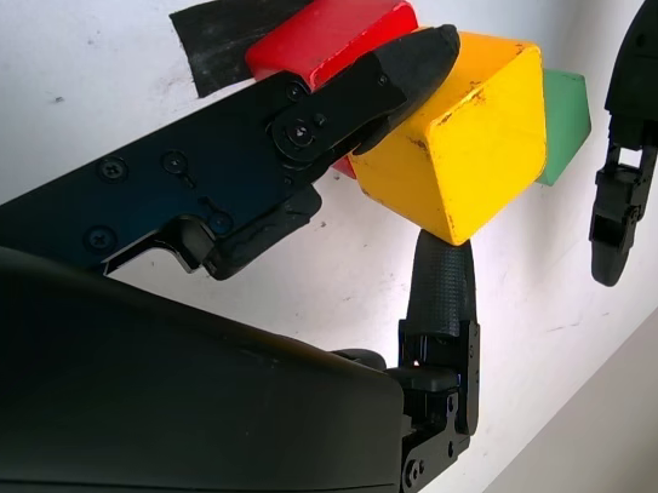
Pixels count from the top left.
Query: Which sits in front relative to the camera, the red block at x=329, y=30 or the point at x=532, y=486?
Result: the red block at x=329, y=30
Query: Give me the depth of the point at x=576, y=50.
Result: 31.1 centimeters
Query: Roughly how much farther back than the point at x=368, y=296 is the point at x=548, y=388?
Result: 28.8 centimeters
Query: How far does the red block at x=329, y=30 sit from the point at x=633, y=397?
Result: 77.5 centimeters
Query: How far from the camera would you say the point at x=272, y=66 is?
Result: 17.3 centimeters
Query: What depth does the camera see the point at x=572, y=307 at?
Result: 50.6 centimeters
